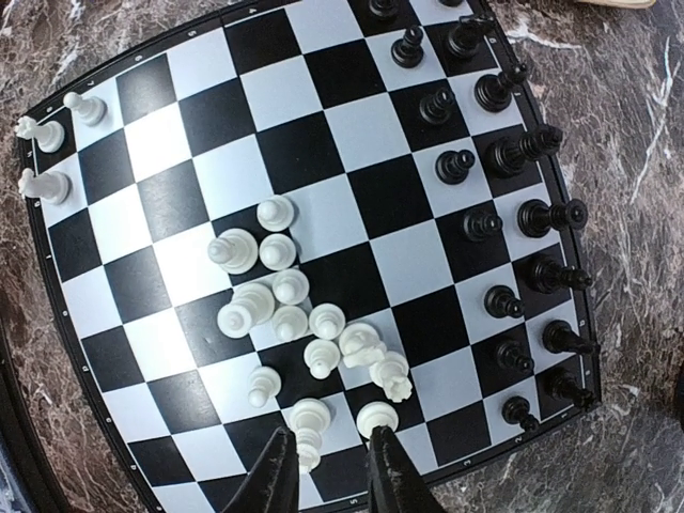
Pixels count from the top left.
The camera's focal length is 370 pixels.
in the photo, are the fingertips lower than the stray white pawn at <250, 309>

yes

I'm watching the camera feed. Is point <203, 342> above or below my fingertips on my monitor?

above

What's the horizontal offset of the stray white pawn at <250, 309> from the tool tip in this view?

3.0 centimeters left

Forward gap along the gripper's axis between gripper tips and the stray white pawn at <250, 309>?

about 4.7 centimeters

